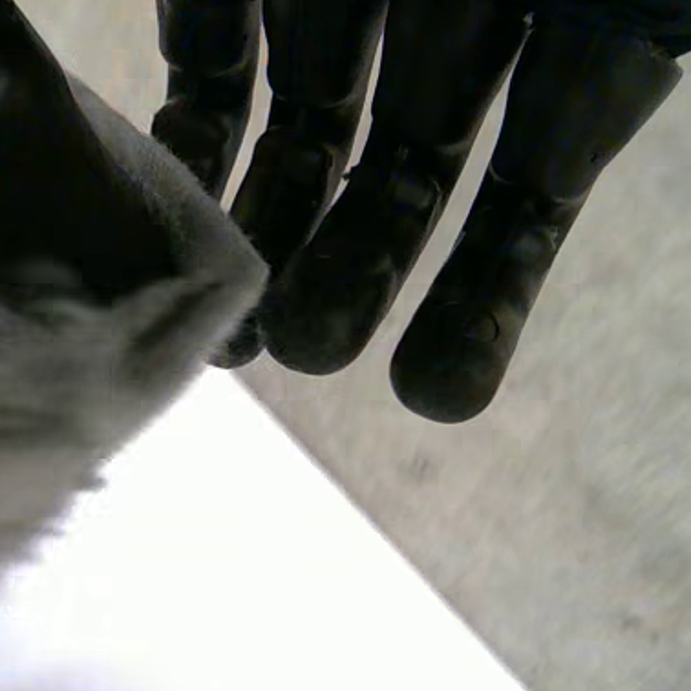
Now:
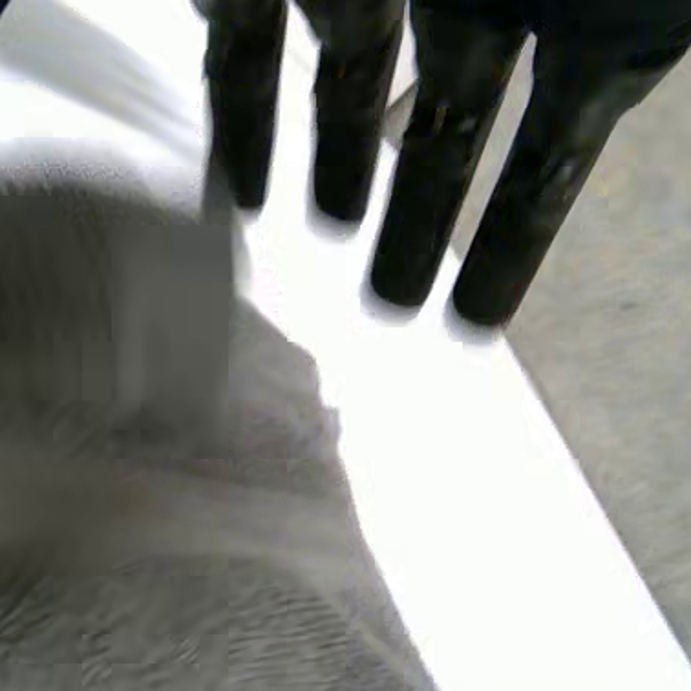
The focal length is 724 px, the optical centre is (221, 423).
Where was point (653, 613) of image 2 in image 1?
[230, 383]
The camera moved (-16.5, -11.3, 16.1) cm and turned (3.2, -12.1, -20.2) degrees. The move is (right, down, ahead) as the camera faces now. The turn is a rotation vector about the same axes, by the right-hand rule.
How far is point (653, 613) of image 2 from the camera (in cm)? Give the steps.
In image 1: (230, 383)
Lens distortion: small
With the camera's turn undone = (230, 383) rotated by (-3.2, 12.1, 20.2) degrees = (389, 455)
Parallax in x = 389 - 653 = -264 px
Pixels from centre = 389 - 221 = 168 px
Depth = (focal length * move right - pixels from centre * move ahead) / parallax = (724 * (-16.5) - 168 * 16.1) / (-264) = (-11946 - 2704.8) / (-264) = -14650.8 / (-264) = 55.5 cm
